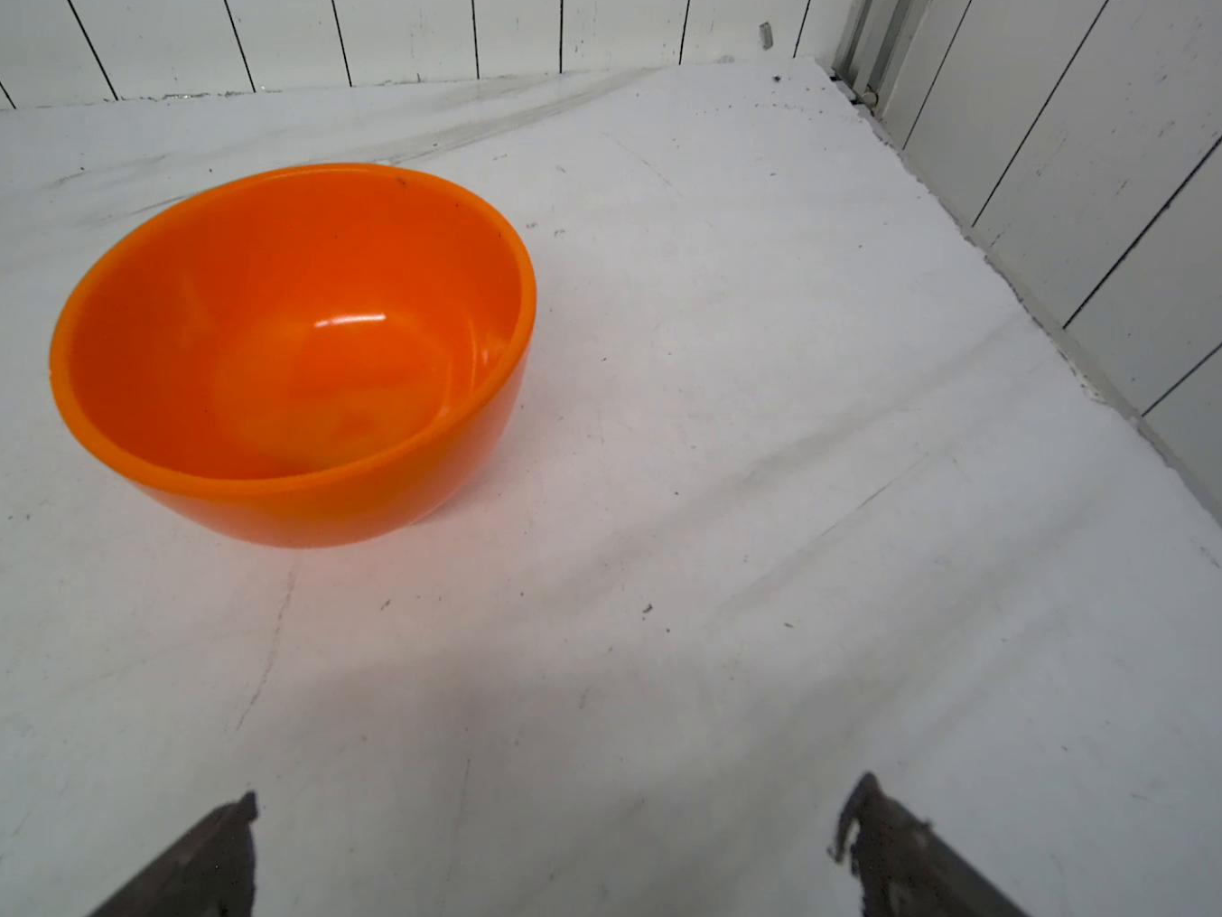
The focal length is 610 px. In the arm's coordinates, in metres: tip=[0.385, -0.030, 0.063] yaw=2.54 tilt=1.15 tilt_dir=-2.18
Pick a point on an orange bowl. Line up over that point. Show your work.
Orange bowl: at (289, 353)
Going straight down, the gripper lands at: (549, 888)
Offset right in the picture ≈ -0.082 m
Offset up in the picture ≈ 0.127 m
Picture right, in the arm's axes = (cos(yaw), sin(yaw)) = (cos(2.54), sin(2.54)) = (-0.824, 0.566)
Picture up, in the arm's axes = (-sin(yaw), cos(yaw)) = (-0.566, -0.824)
Move = offset right × picture right + offset up × picture up = -0.082 × (-0.824, 0.566) + 0.127 × (-0.566, -0.824) = (-0.004, -0.151) m
New position = tip + move = (0.385, -0.030) + (-0.004, -0.151) = (0.381, -0.181) m
Length of the move = √((-0.004)² + (-0.151)²) = 0.151 m
Lined up before moving (within 0.02 m)? 0.151 ≥ 0.02, so no
